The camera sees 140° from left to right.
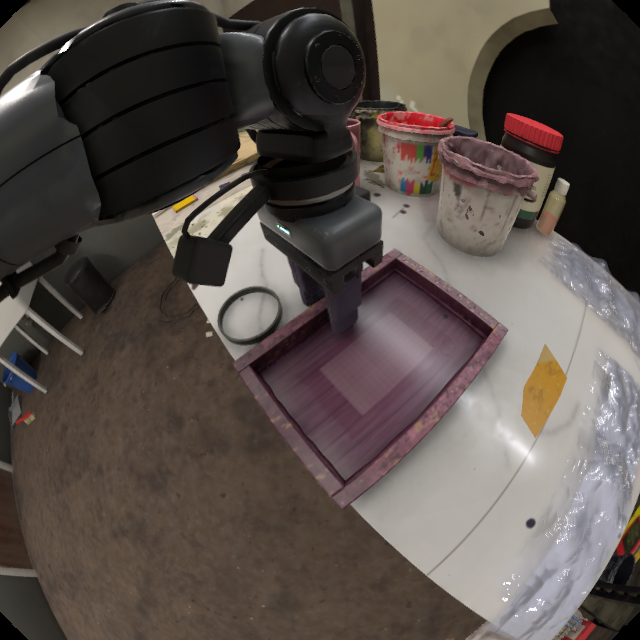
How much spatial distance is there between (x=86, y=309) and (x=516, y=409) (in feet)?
7.926

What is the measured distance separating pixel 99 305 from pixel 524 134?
7.115ft

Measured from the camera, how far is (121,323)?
1.315m

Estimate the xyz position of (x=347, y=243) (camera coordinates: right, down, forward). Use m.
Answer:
(0.016, -0.045, 0.148)

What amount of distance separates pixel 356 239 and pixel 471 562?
10.49 inches

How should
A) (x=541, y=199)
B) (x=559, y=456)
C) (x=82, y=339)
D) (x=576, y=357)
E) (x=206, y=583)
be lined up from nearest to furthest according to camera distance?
1. (x=559, y=456)
2. (x=576, y=357)
3. (x=541, y=199)
4. (x=206, y=583)
5. (x=82, y=339)

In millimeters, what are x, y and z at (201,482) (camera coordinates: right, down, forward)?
(-446, 611, 779)

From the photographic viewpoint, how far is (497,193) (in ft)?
0.708

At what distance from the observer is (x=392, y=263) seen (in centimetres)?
28.5

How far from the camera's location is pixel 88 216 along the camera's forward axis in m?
0.061

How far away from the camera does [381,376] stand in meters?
0.228

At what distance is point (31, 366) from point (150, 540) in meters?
2.019

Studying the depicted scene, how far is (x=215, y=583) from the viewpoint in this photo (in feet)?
1.758

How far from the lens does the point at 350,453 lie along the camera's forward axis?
19.4 cm

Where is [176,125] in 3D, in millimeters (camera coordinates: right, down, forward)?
(-45, -61, 57)

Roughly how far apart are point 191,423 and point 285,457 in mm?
422

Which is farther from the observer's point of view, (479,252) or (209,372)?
(209,372)

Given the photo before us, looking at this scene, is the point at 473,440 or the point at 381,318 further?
the point at 381,318

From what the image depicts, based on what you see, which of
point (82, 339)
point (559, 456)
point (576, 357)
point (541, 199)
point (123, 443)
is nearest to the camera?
point (559, 456)

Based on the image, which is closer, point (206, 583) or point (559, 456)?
point (559, 456)

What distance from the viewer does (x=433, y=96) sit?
46.9 cm

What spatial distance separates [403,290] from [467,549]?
0.880 ft

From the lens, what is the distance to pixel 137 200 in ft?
0.217
